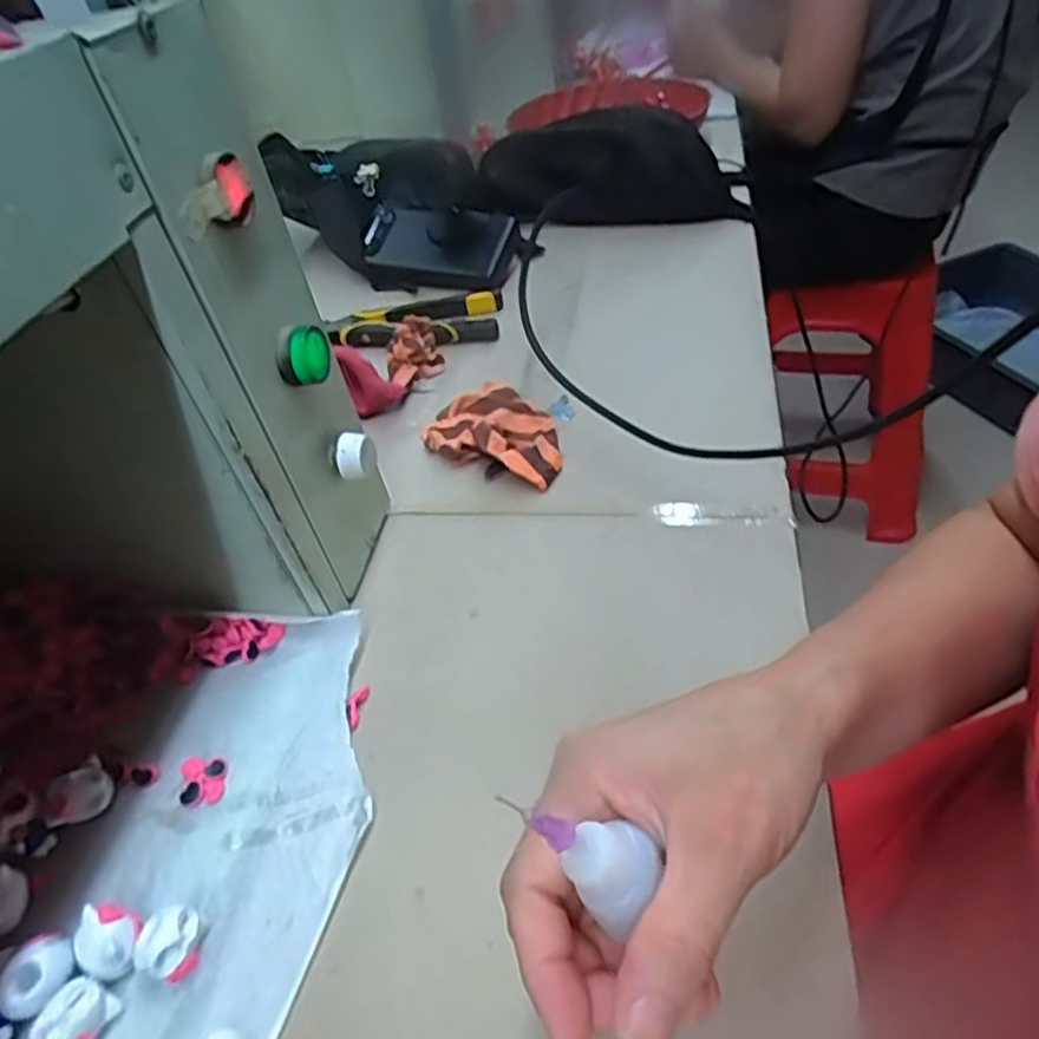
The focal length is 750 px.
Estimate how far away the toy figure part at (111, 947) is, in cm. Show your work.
Endpoints: (107, 902), (107, 982)
Actual size ≈ 3.1 cm
Size in the image = 982 - 902 = 80 px
Distance from the camera = focal length × actual size / size in the image = 750 × 3.1 / 80 = 29.1 cm
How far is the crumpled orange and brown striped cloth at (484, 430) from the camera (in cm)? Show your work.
Endpoints: (427, 425), (561, 471)
Actual size ≈ 9.9 cm
Size in the image = √((561 - 427)² + (471 - 425)²) = 142 px
Distance from the camera = focal length × actual size / size in the image = 750 × 9.9 / 142 = 52.3 cm
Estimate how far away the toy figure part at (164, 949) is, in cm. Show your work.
Endpoints: (170, 905), (170, 984)
Actual size ≈ 3.1 cm
Size in the image = 984 - 905 = 79 px
Distance from the camera = focal length × actual size / size in the image = 750 × 3.1 / 79 = 29.4 cm
